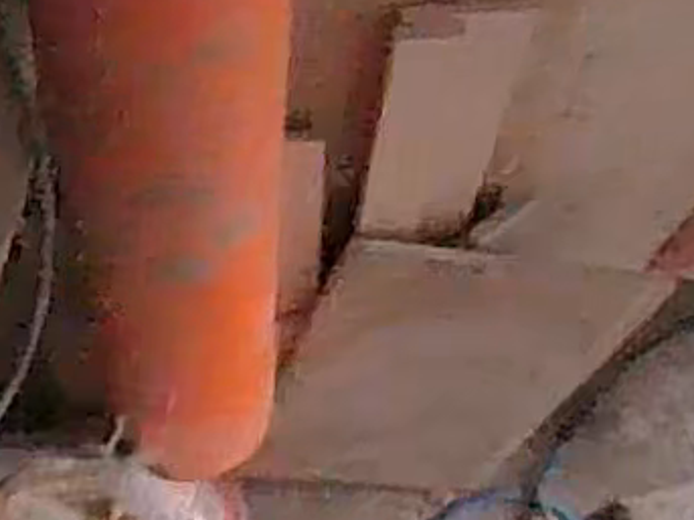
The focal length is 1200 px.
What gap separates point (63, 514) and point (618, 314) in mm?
474

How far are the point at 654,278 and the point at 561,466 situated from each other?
0.208m

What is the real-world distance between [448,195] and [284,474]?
1.170ft

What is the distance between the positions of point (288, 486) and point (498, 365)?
7.75 inches

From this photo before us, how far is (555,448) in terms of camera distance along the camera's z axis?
1.011 meters

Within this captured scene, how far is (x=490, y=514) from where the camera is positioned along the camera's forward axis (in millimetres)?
1011

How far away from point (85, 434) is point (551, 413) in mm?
442

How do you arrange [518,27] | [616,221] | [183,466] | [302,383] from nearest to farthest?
[518,27] → [183,466] → [616,221] → [302,383]

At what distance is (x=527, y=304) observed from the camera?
92.7cm

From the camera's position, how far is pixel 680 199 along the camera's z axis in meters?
0.824

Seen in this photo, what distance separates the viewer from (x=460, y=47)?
23.75 inches

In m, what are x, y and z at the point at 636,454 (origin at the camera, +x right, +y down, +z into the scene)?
(0.242, 0.163, 1.017)

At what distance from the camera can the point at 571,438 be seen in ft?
3.322

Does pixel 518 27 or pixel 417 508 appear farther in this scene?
pixel 417 508

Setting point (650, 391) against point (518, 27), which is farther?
point (650, 391)

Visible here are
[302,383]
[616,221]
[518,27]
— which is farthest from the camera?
[302,383]

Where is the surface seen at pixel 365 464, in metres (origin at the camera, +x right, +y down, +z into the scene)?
(0.015, 0.168, 0.987)

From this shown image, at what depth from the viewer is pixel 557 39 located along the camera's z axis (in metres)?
0.618

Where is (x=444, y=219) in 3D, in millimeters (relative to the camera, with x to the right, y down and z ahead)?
(58, -24, 720)

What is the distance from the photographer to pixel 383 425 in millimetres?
980

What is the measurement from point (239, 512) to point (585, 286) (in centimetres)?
32.7

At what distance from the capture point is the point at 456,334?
0.948m

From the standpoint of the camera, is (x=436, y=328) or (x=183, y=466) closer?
(x=183, y=466)
